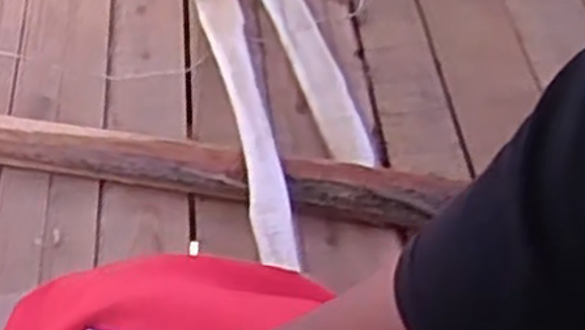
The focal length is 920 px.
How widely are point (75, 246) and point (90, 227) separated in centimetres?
2.3

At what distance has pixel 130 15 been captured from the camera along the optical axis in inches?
41.83

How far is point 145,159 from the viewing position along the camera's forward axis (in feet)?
2.842

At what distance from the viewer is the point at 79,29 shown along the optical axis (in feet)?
3.409

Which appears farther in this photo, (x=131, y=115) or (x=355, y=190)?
(x=131, y=115)

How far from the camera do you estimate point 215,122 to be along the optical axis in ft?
3.338

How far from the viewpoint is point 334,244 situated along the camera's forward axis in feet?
2.758

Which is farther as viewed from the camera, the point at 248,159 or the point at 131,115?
the point at 131,115

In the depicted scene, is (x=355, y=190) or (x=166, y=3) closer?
(x=355, y=190)

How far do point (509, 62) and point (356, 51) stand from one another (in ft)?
0.532

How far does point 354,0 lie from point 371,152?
24.3 cm

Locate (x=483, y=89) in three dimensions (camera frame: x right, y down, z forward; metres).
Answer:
(0.200, -0.080, 0.990)

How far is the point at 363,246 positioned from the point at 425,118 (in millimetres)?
180

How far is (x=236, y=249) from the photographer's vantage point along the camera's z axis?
855 mm

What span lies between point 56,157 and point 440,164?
0.371m

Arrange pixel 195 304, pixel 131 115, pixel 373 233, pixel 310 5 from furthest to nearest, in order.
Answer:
pixel 310 5 → pixel 131 115 → pixel 373 233 → pixel 195 304

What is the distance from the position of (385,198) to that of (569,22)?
346 mm

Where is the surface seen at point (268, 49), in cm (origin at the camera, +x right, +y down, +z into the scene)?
(-2.6, -12.7, 100.7)

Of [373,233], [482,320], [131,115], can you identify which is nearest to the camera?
[482,320]

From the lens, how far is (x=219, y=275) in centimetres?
68.1

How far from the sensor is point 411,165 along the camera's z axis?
913 millimetres

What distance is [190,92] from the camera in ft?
3.291

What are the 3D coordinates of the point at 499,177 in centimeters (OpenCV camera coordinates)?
(8.0, 0.5, 36.8)
